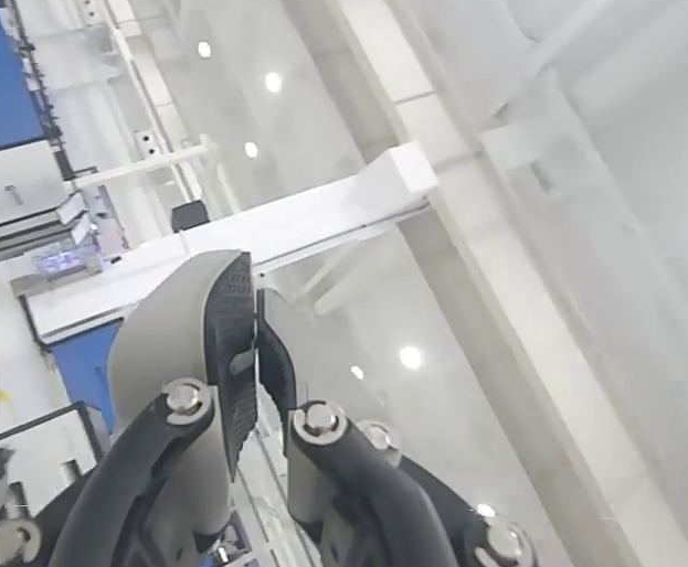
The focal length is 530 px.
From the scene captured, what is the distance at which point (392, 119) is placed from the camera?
124.73 inches

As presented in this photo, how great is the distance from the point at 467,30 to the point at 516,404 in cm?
224.7

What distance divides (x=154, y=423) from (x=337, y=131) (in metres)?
3.80

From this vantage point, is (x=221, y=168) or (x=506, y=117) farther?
(x=221, y=168)

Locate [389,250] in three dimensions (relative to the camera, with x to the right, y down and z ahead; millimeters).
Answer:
(321, -240, 3865)

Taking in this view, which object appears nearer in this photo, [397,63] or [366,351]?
[397,63]

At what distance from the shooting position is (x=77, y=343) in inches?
150.70

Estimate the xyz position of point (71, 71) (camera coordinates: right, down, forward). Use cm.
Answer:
(-244.3, -193.0, 417.4)

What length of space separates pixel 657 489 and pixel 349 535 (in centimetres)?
355.6

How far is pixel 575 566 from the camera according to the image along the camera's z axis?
3.46 meters

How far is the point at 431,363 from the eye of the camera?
151.64 inches

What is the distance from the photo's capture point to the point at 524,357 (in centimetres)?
296.6

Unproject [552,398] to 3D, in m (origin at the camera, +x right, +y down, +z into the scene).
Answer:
(1.092, 0.617, 2.930)

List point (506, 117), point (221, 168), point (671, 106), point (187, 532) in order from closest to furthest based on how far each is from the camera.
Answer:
point (187, 532), point (671, 106), point (506, 117), point (221, 168)

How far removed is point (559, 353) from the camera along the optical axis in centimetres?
303.2

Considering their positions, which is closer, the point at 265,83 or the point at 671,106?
the point at 671,106

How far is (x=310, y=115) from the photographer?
3.83 meters

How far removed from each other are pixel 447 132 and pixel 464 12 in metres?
0.65

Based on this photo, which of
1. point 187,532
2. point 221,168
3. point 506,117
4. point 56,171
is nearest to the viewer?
point 187,532

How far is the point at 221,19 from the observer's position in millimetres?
4258

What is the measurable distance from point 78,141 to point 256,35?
1.81 meters

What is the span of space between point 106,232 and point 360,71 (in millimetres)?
2432

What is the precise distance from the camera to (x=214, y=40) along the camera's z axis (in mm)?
4450
